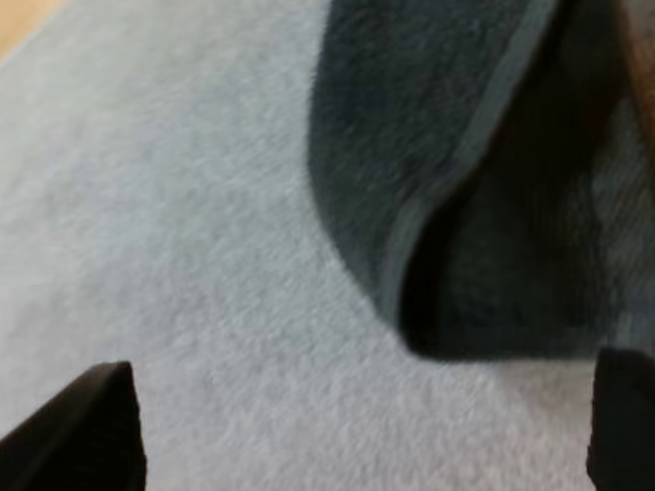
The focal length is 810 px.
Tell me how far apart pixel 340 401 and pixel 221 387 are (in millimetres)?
57

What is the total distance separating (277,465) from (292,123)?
123 mm

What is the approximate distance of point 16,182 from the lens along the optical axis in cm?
41.0

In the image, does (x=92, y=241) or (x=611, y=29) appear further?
(x=92, y=241)

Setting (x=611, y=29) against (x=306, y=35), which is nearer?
(x=611, y=29)

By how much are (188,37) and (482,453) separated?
20.5 centimetres

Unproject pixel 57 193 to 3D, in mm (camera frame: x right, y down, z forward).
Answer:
(-128, -25, 386)

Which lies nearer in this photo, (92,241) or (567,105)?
(567,105)

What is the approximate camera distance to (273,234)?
29.8cm

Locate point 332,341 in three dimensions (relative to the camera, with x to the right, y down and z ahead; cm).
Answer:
(0.2, 3.3, 27.7)

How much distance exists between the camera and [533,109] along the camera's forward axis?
0.746ft

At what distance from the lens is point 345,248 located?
9.48 inches

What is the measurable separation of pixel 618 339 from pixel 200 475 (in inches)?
6.66

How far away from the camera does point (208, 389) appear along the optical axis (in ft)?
1.025

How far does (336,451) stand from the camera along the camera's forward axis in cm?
27.2

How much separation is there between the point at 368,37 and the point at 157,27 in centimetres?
14.0

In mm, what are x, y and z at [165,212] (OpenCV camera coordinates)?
(-67, -14, 337)

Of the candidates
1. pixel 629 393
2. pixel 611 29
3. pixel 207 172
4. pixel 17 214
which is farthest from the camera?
pixel 17 214

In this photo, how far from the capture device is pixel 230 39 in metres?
0.320

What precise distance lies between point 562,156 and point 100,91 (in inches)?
8.99

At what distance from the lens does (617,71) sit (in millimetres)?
221

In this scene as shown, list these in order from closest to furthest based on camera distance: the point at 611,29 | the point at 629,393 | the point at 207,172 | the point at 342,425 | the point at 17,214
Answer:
1. the point at 629,393
2. the point at 611,29
3. the point at 342,425
4. the point at 207,172
5. the point at 17,214

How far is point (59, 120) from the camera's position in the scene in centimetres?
39.0
